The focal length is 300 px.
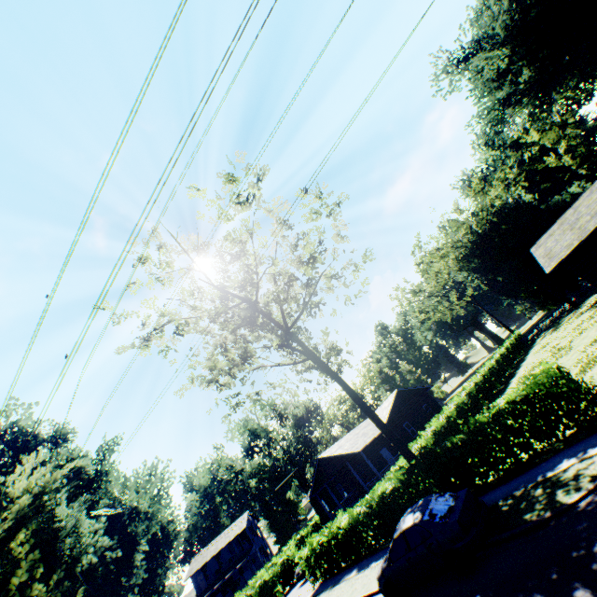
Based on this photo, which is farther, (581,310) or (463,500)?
(581,310)

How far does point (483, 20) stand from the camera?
40.8m

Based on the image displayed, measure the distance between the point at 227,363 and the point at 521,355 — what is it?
38.8 meters

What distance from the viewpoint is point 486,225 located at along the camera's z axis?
42.0 metres

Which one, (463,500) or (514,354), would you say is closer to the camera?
(463,500)

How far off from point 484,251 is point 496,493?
4202 cm

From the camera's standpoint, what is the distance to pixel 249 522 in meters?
53.7

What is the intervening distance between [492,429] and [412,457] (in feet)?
25.4

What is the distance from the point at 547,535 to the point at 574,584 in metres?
1.93

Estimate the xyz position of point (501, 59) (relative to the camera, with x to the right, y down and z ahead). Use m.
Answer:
(24.38, -28.76, 35.88)

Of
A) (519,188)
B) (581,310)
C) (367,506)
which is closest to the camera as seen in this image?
(367,506)

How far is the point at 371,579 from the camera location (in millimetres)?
13328

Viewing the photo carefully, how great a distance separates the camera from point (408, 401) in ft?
116

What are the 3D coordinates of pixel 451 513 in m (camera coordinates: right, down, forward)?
(4.60, 6.44, 8.95)

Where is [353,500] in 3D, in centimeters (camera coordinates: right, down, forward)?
(624, 2309, 3412)

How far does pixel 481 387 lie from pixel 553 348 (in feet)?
23.6

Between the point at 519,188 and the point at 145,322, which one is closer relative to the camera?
the point at 145,322

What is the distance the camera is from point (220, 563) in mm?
47594

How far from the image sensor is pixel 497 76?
38.7 metres

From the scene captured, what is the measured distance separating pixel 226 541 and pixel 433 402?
4077 centimetres

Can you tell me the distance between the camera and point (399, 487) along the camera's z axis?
1495cm

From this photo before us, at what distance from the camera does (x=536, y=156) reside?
4581 centimetres

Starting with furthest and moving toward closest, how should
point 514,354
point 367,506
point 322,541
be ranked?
point 514,354 > point 322,541 > point 367,506
